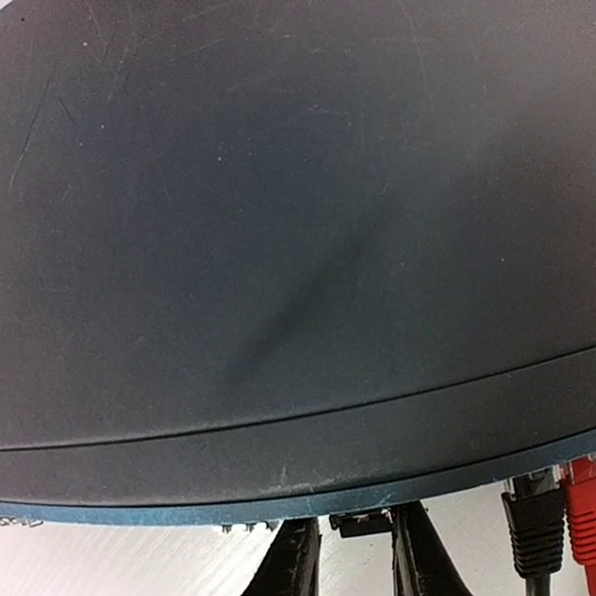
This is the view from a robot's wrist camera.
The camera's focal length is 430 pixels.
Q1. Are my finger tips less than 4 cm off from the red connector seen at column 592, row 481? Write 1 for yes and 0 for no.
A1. 0

